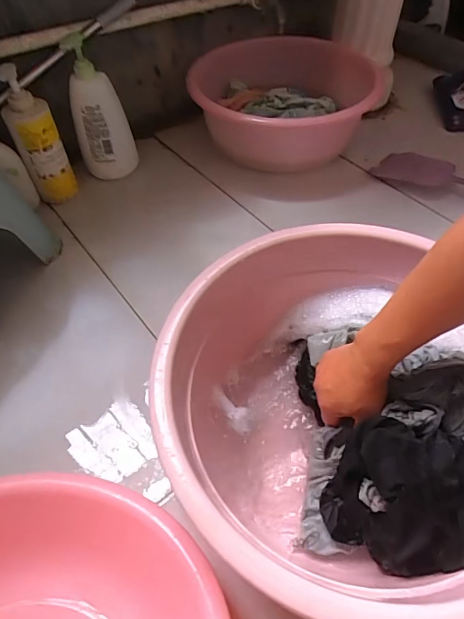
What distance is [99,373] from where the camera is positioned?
2.050ft

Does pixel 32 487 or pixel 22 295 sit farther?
pixel 22 295

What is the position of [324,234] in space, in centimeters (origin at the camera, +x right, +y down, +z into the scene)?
(11.8, -9.5, 53.4)

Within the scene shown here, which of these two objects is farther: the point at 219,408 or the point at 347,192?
the point at 347,192

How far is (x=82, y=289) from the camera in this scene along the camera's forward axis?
70.1 cm

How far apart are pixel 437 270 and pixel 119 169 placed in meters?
0.694

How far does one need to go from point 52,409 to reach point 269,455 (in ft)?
1.024

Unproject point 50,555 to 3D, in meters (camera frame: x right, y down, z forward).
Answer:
(-0.190, 0.258, 0.441)

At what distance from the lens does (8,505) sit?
1.416ft

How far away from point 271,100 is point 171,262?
0.413m

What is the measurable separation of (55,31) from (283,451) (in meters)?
0.773

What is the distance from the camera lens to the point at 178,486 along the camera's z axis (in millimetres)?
353

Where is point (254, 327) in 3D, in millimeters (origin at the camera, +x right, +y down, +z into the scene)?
(32, 25, 586)

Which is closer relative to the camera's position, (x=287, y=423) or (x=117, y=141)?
(x=287, y=423)

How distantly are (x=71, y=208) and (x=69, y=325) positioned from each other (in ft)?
0.900

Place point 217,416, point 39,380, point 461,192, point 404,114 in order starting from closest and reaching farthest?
point 217,416
point 39,380
point 461,192
point 404,114

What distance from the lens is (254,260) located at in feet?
1.731

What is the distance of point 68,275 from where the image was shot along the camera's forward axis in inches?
28.43

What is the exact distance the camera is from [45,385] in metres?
0.606

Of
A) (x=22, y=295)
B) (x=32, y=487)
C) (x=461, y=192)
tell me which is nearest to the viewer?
(x=32, y=487)

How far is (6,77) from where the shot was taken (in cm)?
66.8

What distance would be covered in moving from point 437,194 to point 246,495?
67.5 centimetres

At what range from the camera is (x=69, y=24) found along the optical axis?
733 millimetres
